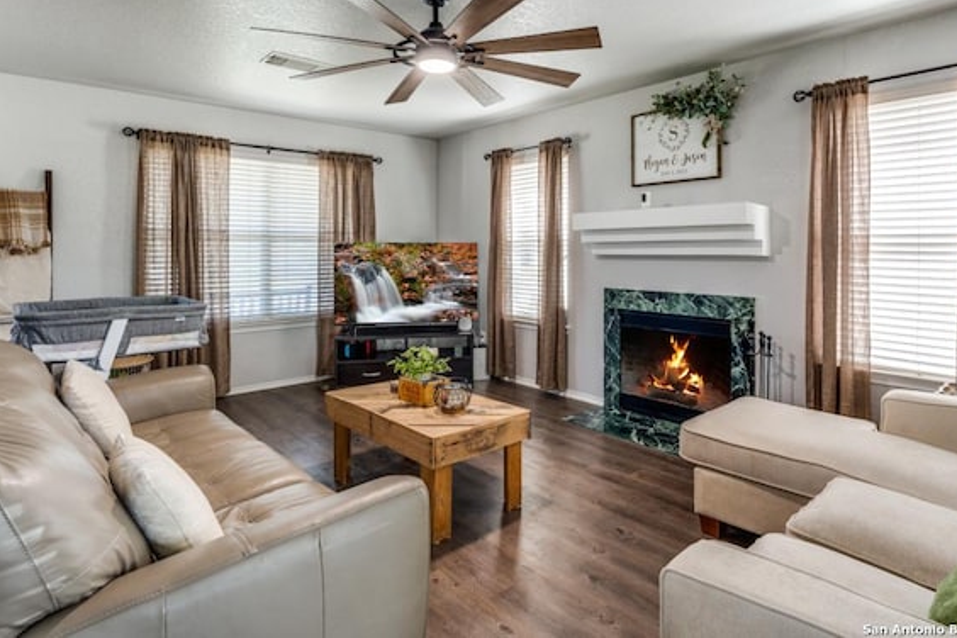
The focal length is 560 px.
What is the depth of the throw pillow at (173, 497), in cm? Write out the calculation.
Edges: (125, 436), (195, 547)
Actual span ≈ 31.4 cm
Apparent span = √((195 - 125)² + (547 - 436)²) = 131 px
Depth = focal length × actual span / apparent span = 560 × 31.4 / 131 = 134.2 cm
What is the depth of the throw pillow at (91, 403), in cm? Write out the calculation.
Edges: (64, 364), (123, 439)
Actual span ≈ 32.9 cm
Apparent span = √((123 - 64)² + (439 - 364)²) = 95 px
Depth = focal length × actual span / apparent span = 560 × 32.9 / 95 = 193.9 cm
